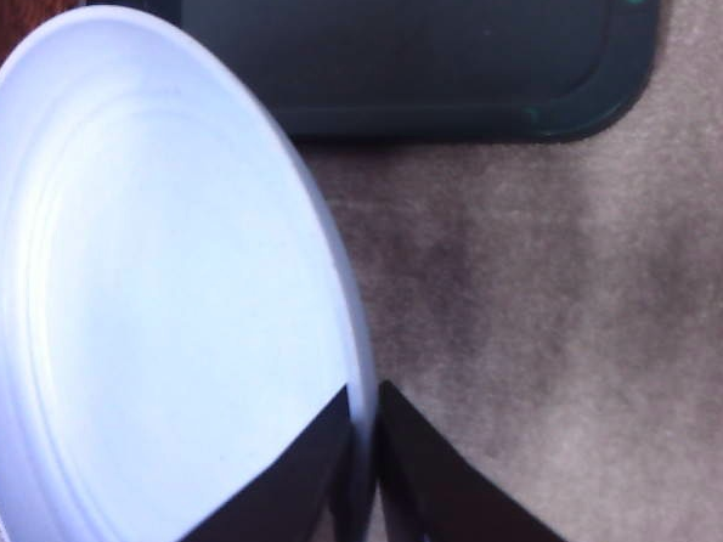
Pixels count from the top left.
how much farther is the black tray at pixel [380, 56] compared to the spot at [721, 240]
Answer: 2.1 inches
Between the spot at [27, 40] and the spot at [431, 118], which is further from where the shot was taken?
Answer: The spot at [431, 118]
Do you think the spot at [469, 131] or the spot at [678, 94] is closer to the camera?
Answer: The spot at [678, 94]
